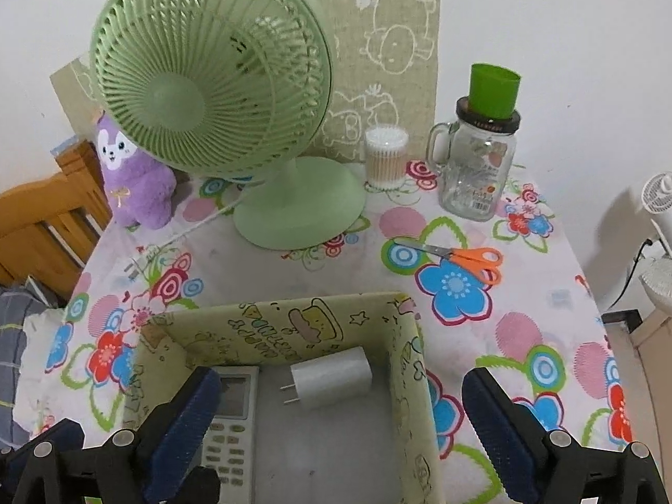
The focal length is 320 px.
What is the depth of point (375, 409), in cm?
24.9
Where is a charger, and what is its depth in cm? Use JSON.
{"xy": [333, 377], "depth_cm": 22.2}
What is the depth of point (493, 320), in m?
0.292
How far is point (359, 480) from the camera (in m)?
0.214
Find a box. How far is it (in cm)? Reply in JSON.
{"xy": [416, 426], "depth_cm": 16.4}
